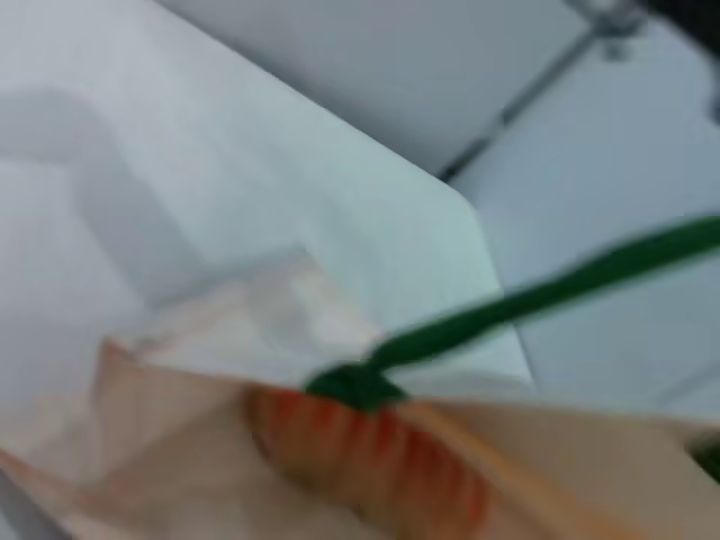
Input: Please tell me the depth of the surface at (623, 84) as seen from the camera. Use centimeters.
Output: 63 cm
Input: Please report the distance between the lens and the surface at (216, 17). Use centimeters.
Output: 59 cm
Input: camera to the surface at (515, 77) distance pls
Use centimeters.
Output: 68 cm
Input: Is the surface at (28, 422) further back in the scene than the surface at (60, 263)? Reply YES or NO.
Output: NO
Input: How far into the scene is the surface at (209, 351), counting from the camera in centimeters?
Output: 34 cm
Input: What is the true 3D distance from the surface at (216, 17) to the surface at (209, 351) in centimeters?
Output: 36 cm
